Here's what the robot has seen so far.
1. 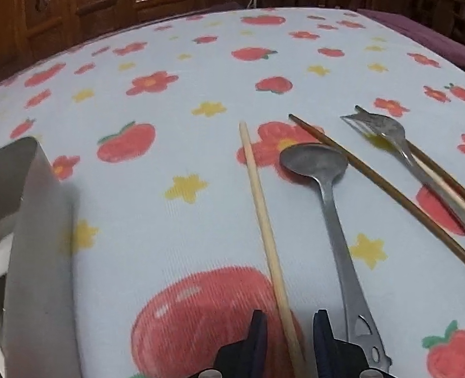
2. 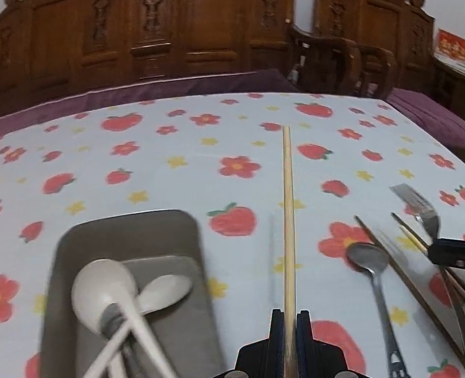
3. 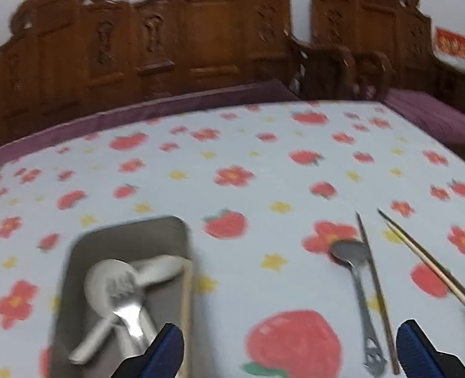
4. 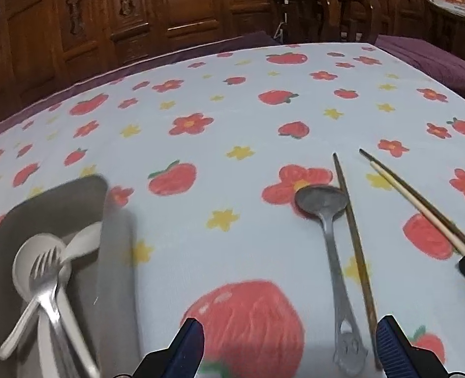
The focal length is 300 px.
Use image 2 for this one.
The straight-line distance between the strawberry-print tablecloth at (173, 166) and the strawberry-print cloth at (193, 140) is 8 centimeters.
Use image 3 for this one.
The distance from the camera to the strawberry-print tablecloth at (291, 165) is 46 centimeters.
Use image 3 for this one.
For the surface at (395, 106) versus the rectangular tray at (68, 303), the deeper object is the surface at (395, 106).
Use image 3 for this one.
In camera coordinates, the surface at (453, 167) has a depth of 46 centimeters.
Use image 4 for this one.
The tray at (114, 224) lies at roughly 20 centimeters from the camera.
